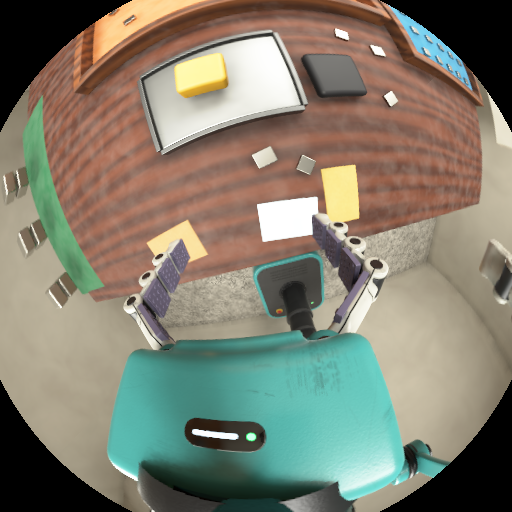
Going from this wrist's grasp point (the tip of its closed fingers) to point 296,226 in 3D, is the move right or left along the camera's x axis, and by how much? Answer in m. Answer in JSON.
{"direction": "right", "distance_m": 0.091}

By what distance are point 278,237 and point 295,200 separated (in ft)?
0.278

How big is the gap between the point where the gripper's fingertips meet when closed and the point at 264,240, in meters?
0.209

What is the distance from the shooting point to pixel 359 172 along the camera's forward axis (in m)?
0.278

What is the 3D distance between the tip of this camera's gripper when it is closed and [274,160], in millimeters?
193

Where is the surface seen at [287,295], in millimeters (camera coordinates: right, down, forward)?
(202, 253, 1063)

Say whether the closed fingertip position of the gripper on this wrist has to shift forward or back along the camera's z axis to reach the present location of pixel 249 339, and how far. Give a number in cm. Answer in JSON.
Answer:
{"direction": "back", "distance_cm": 9.9}

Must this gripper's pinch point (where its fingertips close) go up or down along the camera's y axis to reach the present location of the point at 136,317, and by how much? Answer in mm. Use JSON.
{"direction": "down", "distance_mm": 55}

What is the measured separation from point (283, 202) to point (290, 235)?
7.3cm

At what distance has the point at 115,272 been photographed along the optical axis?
395 mm

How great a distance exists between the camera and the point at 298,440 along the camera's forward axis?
0.064ft

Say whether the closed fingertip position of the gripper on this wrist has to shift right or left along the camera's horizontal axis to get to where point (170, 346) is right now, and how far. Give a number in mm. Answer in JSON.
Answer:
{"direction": "left", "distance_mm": 28}

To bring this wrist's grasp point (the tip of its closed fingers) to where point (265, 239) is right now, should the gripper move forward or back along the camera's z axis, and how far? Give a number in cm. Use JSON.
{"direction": "forward", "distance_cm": 20.5}

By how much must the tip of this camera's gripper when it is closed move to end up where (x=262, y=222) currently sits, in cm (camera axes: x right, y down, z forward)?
(2.1, -4.9, 18.6)

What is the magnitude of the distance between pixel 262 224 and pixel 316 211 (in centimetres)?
11.3

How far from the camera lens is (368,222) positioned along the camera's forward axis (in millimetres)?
336

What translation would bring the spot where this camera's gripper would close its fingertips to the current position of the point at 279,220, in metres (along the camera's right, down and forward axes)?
(0.055, -0.053, 0.184)

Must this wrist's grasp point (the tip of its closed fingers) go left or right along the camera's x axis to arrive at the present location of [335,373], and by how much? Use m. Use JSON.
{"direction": "right", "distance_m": 0.027}

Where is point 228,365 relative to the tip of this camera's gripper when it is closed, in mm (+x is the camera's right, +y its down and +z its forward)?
(1, 46, -111)

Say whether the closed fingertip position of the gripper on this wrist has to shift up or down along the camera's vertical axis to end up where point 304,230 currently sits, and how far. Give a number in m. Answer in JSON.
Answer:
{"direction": "up", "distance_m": 0.036}
